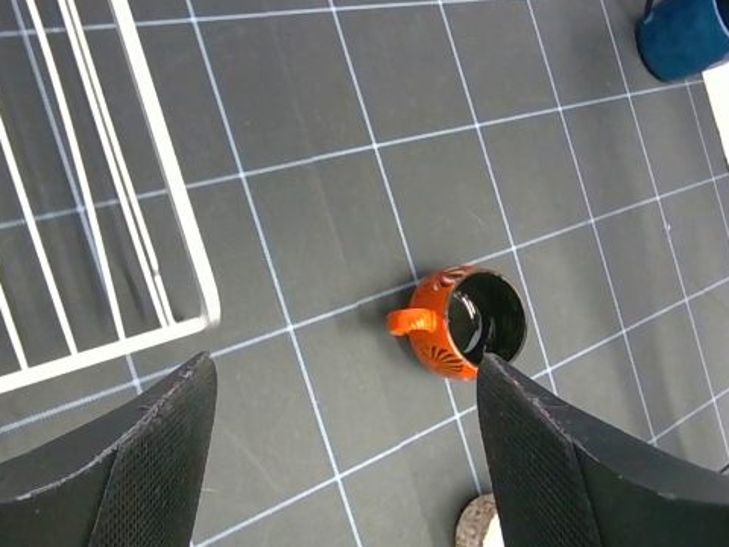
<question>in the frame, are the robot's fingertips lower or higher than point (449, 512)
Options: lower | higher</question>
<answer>higher</answer>
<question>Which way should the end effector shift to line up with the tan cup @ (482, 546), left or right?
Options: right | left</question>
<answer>right</answer>
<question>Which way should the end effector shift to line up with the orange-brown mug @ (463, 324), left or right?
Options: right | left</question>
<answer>right</answer>
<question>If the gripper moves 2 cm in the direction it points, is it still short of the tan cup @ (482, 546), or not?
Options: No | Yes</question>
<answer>Yes</answer>
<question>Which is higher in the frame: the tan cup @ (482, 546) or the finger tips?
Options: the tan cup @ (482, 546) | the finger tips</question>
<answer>the finger tips</answer>
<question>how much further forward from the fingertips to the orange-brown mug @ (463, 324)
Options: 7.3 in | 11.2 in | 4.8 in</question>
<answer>7.3 in</answer>
